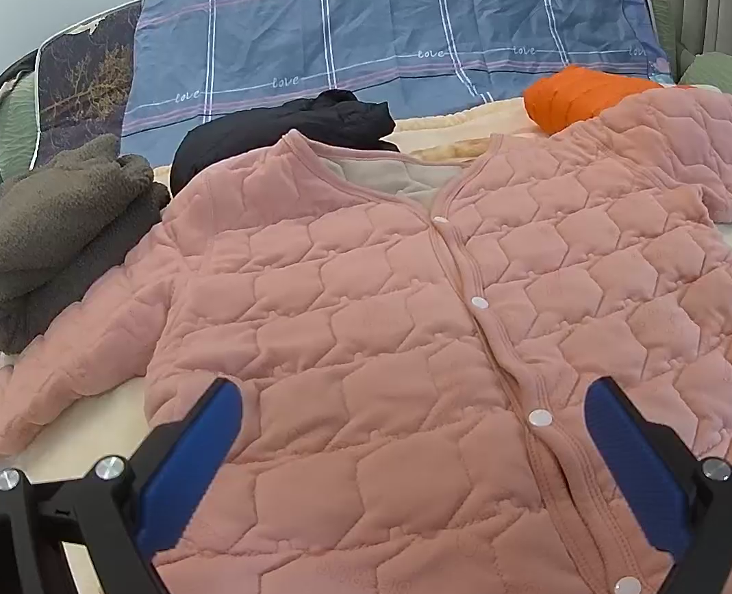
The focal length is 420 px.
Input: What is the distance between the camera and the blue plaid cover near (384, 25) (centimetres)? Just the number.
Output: 89.4
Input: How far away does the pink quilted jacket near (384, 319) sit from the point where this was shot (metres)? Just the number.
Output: 0.271
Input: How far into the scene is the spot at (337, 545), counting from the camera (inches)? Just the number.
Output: 6.6
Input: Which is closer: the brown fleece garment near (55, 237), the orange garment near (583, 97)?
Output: brown fleece garment
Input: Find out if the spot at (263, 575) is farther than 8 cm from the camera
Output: Yes.
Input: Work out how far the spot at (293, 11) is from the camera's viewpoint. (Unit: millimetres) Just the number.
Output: 887
